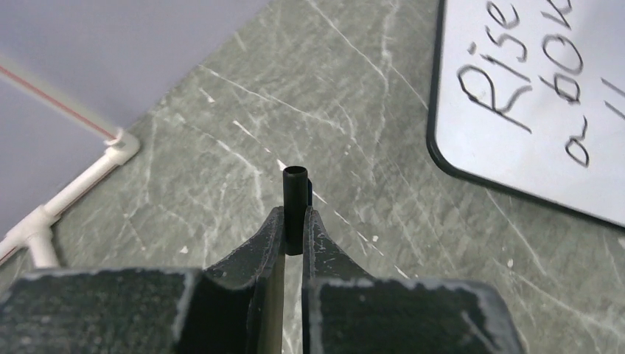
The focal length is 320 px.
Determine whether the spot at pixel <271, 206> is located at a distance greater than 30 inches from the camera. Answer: No
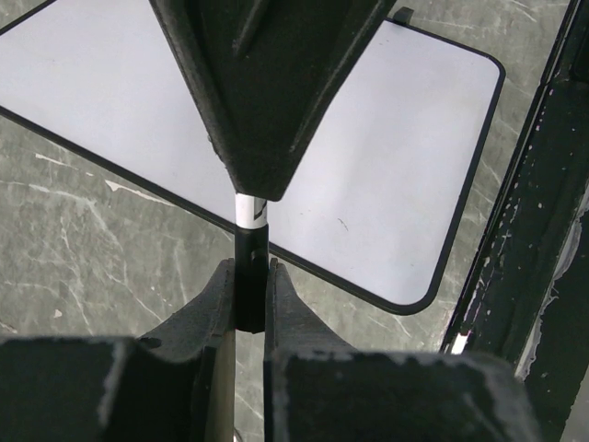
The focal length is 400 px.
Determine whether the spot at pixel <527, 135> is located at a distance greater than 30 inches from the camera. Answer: No
